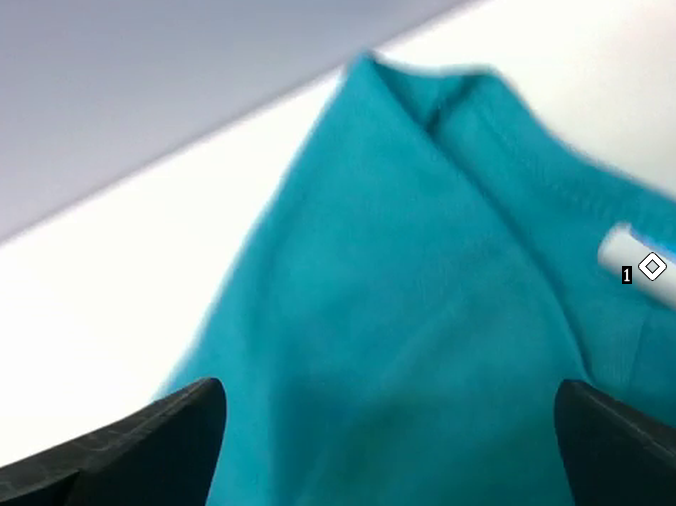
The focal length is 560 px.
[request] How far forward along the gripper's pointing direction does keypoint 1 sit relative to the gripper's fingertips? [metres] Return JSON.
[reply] {"value_m": 0.024}
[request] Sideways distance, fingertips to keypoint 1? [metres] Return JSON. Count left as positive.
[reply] {"left_m": -0.073}
